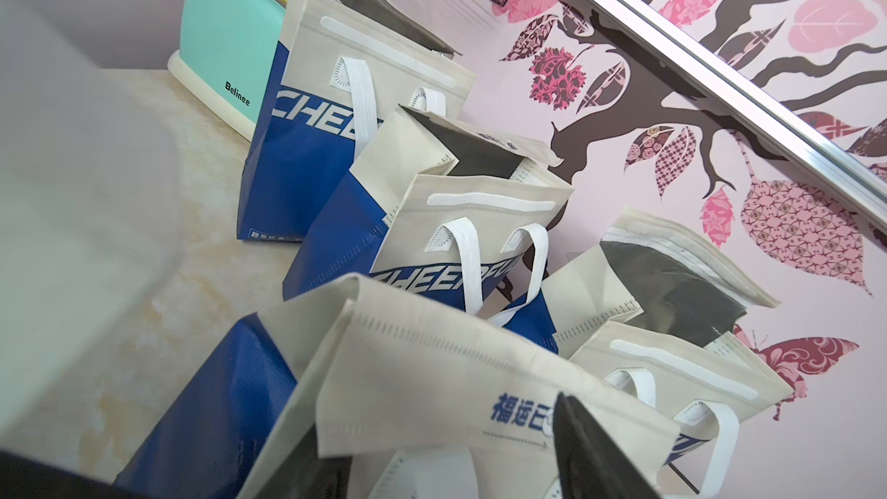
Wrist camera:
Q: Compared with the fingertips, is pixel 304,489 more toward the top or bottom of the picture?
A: Bottom
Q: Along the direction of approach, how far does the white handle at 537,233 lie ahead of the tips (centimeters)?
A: About 21.7 cm
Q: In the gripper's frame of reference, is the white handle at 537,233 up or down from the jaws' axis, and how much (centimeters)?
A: 6.8 cm down
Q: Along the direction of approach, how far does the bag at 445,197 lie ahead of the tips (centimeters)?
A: About 17.8 cm
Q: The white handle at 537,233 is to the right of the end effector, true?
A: Yes
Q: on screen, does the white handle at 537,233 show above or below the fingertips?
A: Above
